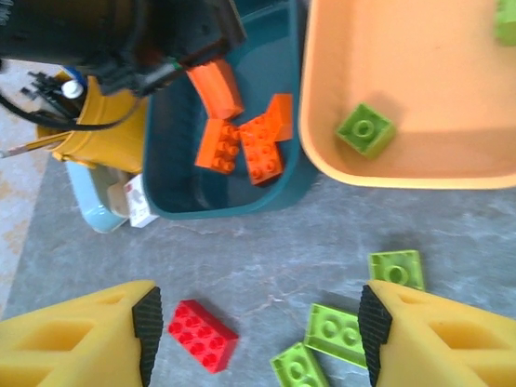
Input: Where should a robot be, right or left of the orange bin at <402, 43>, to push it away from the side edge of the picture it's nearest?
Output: right
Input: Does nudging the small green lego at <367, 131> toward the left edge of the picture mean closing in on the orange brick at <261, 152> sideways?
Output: yes
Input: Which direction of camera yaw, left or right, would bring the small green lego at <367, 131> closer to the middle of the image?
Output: right
